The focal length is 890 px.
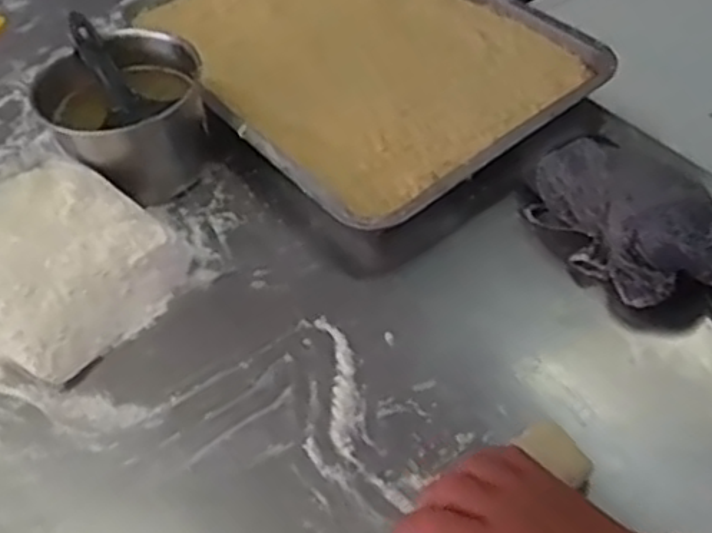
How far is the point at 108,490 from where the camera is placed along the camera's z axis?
66.8 cm

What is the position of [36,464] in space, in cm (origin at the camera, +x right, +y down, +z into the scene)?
(-24.4, 15.2, 68.7)

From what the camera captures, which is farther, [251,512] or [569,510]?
[251,512]

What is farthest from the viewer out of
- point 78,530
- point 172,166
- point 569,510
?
point 172,166

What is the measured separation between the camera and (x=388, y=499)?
64.2 centimetres

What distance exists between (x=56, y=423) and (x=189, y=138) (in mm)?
304

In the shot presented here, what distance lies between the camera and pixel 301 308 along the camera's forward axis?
2.501 feet

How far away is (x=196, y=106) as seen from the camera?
0.857 m

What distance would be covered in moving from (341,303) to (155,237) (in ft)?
0.564

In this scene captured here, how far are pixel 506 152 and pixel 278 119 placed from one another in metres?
0.238

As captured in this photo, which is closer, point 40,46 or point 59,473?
point 59,473

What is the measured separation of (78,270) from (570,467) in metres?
0.431

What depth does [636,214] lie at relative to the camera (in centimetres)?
72.3

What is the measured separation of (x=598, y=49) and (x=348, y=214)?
32.6cm

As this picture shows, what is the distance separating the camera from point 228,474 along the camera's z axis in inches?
26.27

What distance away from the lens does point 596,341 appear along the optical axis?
0.731 m

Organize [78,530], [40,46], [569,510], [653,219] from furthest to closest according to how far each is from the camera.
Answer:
[40,46]
[653,219]
[78,530]
[569,510]

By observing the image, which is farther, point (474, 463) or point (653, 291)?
point (653, 291)

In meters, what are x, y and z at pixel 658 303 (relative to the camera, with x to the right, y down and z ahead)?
(0.241, 0.029, 0.707)

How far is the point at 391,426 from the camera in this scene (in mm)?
680

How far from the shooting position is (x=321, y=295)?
76.8 centimetres

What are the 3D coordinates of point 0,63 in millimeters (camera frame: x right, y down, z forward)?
(-412, -235, 1035)

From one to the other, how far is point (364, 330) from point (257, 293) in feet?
0.354
